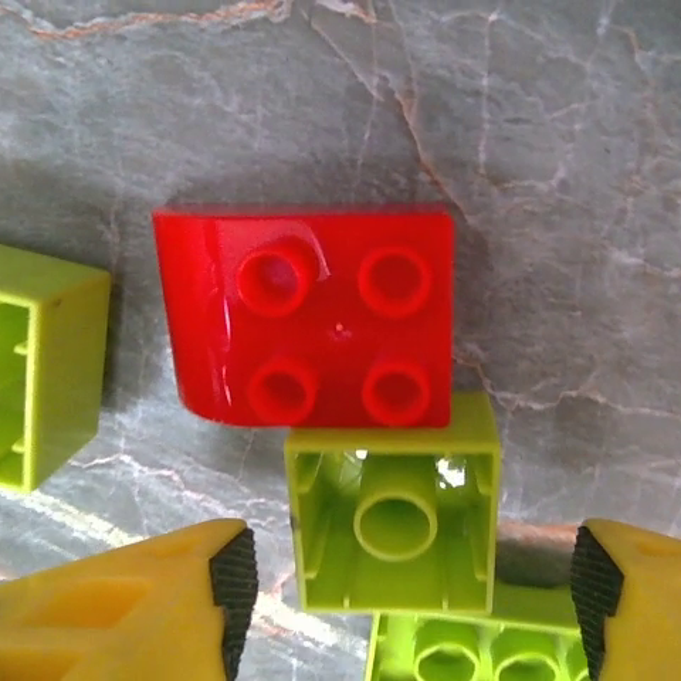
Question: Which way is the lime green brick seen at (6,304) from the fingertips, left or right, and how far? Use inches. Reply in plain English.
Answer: The left/right displacement of the lime green brick seen at (6,304) relative to the tool tip is 2.4 in to the left.

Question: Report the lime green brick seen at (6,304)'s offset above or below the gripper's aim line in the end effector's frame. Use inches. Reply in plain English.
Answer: Viewed through the wrist-mounted camera, the lime green brick seen at (6,304) is displaced vertically from the gripper's boresight by 1.6 in up.

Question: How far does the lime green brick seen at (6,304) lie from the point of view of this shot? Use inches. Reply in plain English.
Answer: The lime green brick seen at (6,304) lies at roughly 3.2 in from the camera.

